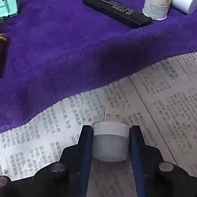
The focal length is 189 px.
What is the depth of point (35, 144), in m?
0.121
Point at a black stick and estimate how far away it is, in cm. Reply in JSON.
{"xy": [116, 11], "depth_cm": 18.6}
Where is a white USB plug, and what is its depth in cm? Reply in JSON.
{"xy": [110, 142], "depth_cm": 10.6}
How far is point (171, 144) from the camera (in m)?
0.126
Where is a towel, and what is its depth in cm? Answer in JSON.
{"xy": [57, 42], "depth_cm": 17.0}
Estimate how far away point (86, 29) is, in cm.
18.1
